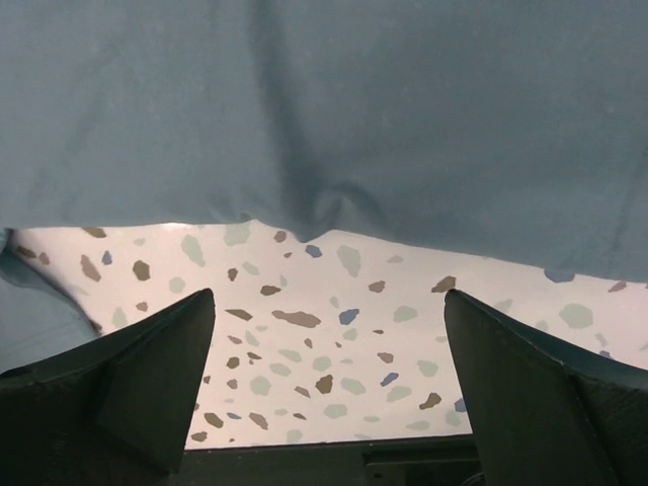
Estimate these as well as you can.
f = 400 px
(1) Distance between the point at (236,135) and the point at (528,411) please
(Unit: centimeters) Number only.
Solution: 17.6
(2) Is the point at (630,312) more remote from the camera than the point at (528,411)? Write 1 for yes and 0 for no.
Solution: 1
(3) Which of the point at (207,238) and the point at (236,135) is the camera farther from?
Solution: point at (207,238)
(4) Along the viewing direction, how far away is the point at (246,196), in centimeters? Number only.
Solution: 21.9
